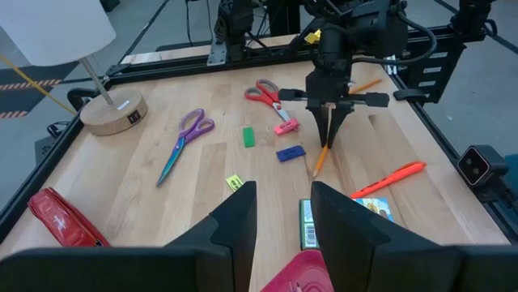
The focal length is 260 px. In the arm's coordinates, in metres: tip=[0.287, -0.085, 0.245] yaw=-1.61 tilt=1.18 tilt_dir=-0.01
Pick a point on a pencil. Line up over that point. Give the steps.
Pencil: pixel (320, 158)
Spot straight below the gripper: below the image
Gap right in the image ≈ 0.071 m
Gap up in the image ≈ 0.251 m
Image right, in the arm's axes = (cos(yaw), sin(yaw)) = (cos(-1.61), sin(-1.61)) = (-0.039, -0.999)
Image up, in the arm's axes = (-sin(yaw), cos(yaw)) = (0.999, -0.039)
Move = gap right × image right + gap up × image up = 0.071 × (-0.039, -0.999) + 0.251 × (0.999, -0.039) = (0.248, -0.081) m
New position = tip + move = (0.287, -0.085) + (0.248, -0.081) = (0.535, -0.166) m
Distance to move = √(0.248² + (-0.081)²) = 0.261 m
Lined up before the move (within 0.02 m)? 0.261 ≥ 0.02, so no
